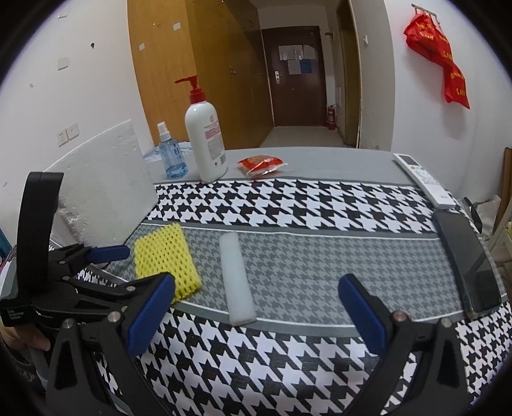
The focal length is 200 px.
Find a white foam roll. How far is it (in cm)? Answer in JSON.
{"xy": [239, 298], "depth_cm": 15.7}
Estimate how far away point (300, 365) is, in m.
0.11
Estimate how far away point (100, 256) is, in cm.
16.5
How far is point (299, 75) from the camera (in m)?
2.79
